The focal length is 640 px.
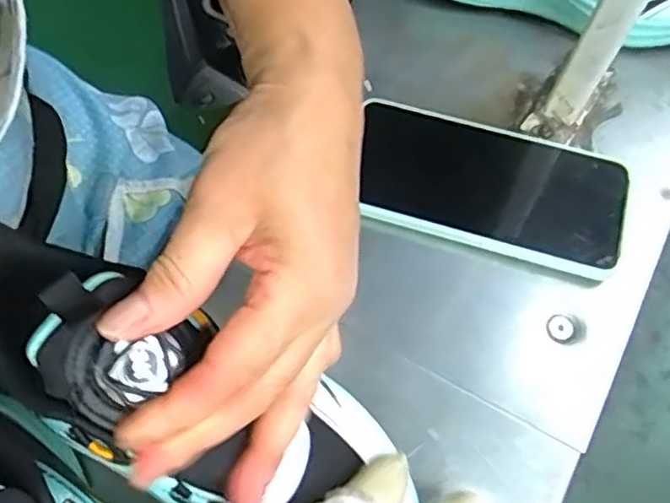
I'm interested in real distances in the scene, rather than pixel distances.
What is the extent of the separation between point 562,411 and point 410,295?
0.313 ft

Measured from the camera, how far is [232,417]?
21.7cm

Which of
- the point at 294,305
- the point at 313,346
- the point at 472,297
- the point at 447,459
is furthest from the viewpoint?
the point at 472,297

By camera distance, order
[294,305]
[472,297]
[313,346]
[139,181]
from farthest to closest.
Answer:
[139,181]
[472,297]
[313,346]
[294,305]

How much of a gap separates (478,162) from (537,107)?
54mm

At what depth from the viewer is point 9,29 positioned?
0.198 m

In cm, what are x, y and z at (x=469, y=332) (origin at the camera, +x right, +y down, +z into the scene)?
(7.1, 4.3, 33.6)

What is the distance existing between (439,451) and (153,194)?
0.225 m

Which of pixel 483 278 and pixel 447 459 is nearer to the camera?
pixel 447 459

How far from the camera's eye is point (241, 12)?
0.761 feet

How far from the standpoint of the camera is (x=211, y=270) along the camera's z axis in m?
0.207

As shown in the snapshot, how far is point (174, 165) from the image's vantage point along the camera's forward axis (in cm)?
41.0

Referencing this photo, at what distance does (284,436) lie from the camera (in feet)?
0.768

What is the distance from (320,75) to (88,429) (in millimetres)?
145

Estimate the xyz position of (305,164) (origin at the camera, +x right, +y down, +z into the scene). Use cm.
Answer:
(-1.0, -2.8, 20.5)

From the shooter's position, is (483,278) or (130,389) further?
(483,278)

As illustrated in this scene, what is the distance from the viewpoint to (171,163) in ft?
1.348

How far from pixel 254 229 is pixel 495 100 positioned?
0.254 metres

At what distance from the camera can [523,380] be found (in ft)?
1.072

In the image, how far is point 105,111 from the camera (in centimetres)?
40.6

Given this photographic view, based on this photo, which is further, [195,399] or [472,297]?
[472,297]

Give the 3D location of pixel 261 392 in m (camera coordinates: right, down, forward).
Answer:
(-0.025, 0.048, 0.217)

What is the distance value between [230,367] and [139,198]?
0.716ft
